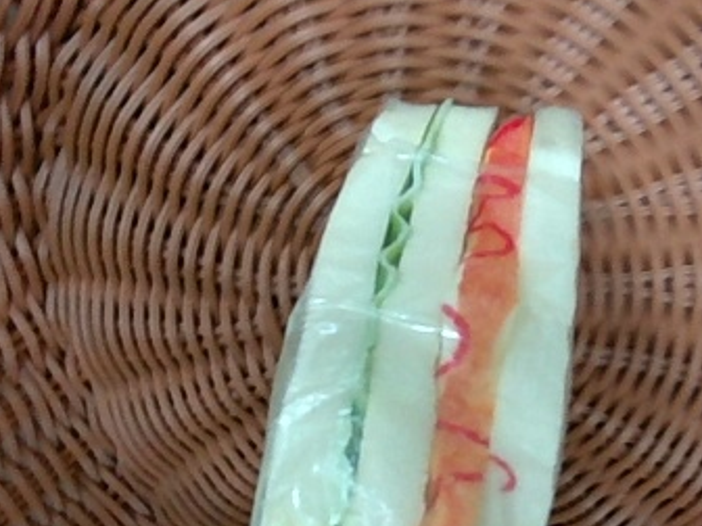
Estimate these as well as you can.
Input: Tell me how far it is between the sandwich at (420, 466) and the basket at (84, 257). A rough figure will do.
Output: 14 centimeters
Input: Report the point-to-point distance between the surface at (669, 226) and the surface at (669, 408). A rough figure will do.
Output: 5 centimeters
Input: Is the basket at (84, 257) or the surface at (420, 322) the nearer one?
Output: the surface at (420, 322)
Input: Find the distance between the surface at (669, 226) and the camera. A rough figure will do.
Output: 20 centimeters
